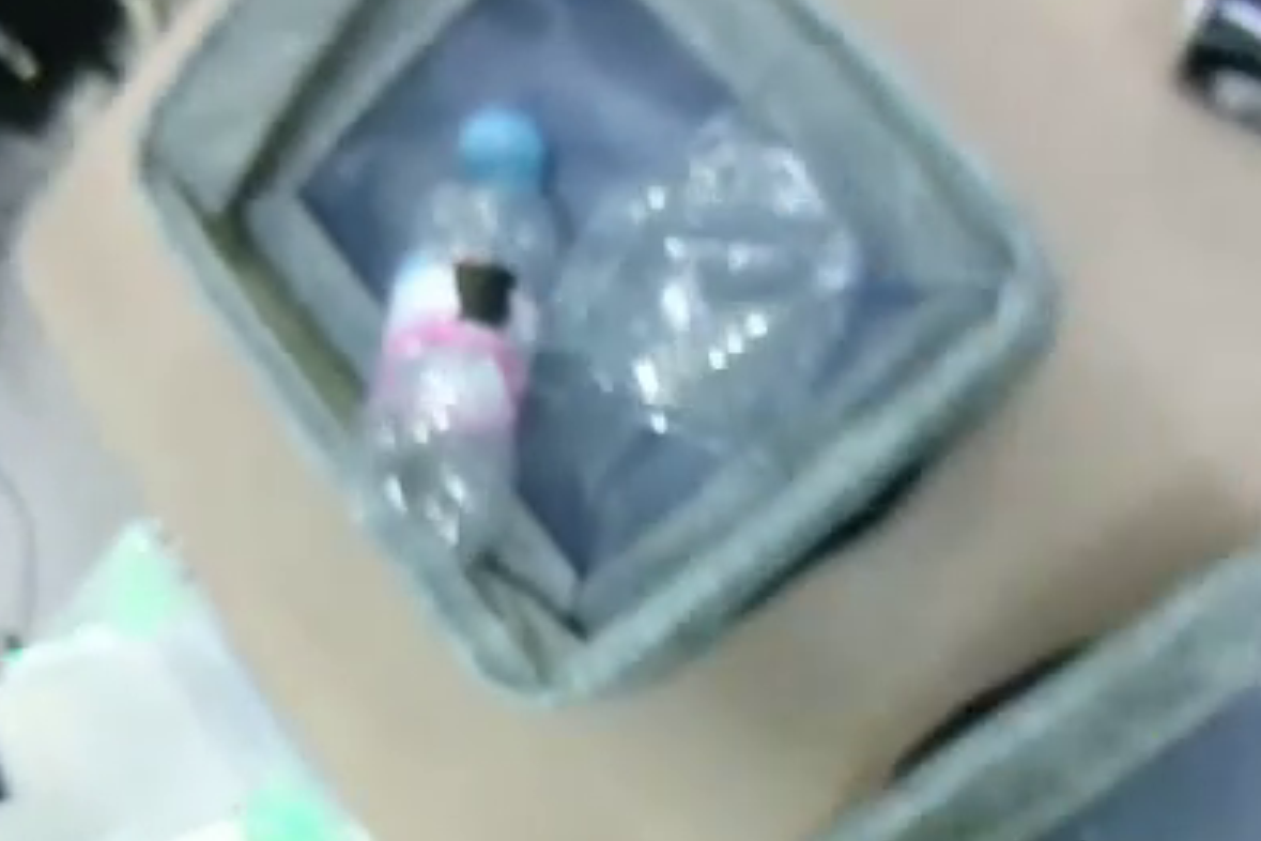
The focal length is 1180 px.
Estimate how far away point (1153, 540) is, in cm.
36.4
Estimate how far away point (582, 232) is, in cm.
40.4
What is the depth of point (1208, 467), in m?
0.357
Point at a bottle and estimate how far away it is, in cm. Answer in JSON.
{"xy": [479, 268], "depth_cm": 36.5}
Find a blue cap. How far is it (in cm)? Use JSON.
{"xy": [498, 149], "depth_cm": 40.6}
